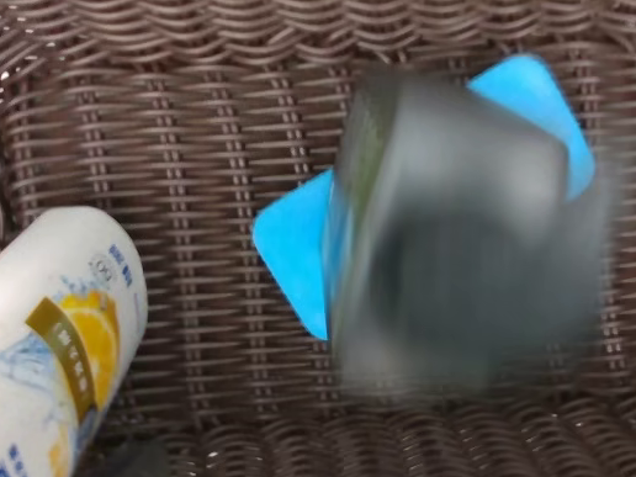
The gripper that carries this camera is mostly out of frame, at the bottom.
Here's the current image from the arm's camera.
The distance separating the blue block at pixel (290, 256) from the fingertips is 15.1 centimetres.
